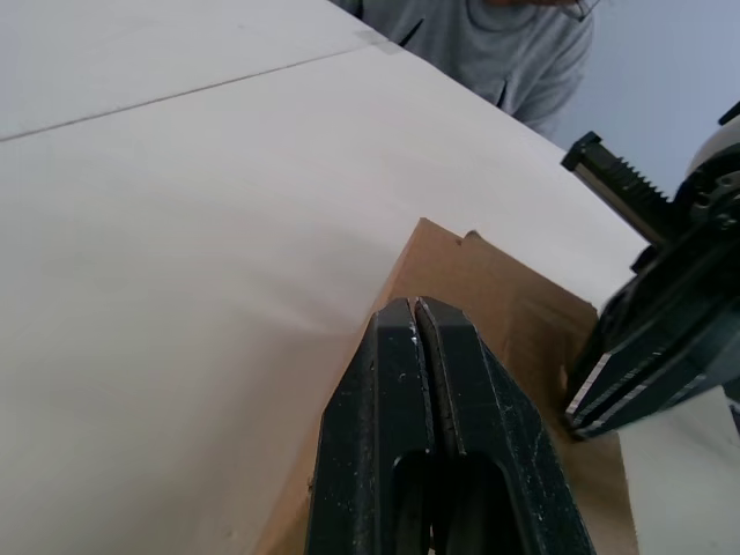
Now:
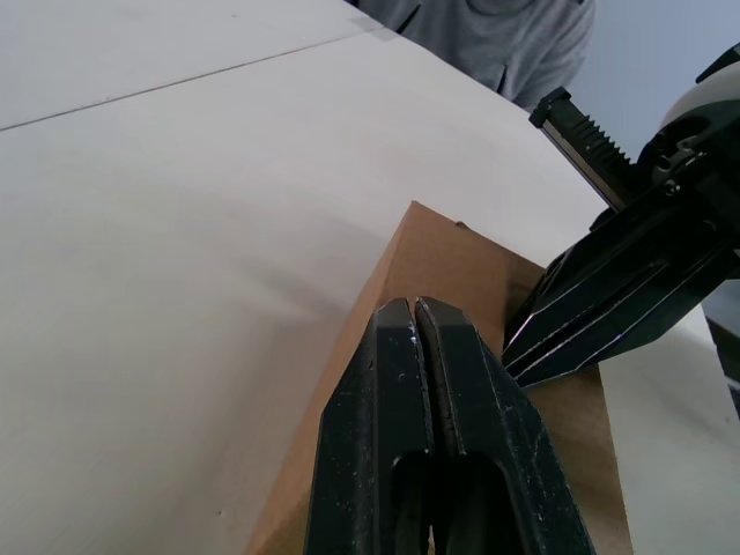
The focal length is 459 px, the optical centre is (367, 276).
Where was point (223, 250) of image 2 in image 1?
[231, 262]
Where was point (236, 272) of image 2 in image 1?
[244, 285]
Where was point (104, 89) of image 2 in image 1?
[113, 98]
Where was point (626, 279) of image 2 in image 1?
moved
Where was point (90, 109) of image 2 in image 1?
[99, 117]
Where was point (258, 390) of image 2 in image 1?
[266, 406]
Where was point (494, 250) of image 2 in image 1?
[506, 269]
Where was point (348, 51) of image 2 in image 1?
[354, 64]
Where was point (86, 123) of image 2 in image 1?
[95, 131]
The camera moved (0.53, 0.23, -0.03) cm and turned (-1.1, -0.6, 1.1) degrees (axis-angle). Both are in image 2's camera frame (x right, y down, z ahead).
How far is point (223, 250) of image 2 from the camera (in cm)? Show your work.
In image 1: (231, 262)
Lens distortion: small
With the camera's turn undone = (231, 262) rotated by (1.1, 0.6, -1.1) degrees = (236, 256)
Disparity in x = 236 − 223 = 13 px
Pixels from centre = 236 − 367 = -131 px
Depth = (focal length × move right − pixels from centre × move ahead) / disparity = (459 × 0.53 − (-131) × (-0.03)) / 13 = (243.27 − 3.93) / 13 = 239.34 / 13 = 18.4 cm
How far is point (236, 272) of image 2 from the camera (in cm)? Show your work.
In image 1: (244, 285)
Lens distortion: small
With the camera's turn undone = (244, 285) rotated by (1.1, 0.6, -1.1) degrees = (249, 278)
Disparity in x = 249 − 236 = 13 px
Pixels from centre = 249 − 367 = -118 px
Depth = (focal length × move right − pixels from centre × move ahead) / disparity = (459 × 0.53 − (-118) × (-0.03)) / 13 = (243.27 − 3.54) / 13 = 239.73 / 13 = 18.4 cm
